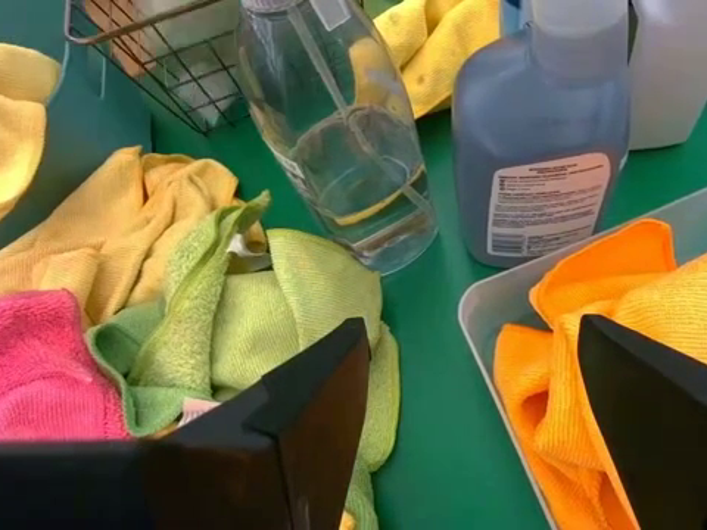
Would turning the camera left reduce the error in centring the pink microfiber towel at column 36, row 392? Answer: Yes
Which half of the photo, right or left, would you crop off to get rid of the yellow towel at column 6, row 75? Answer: Left
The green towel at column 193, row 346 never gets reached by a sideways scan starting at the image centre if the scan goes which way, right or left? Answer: Right
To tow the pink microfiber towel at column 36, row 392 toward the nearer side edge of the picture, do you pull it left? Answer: Yes
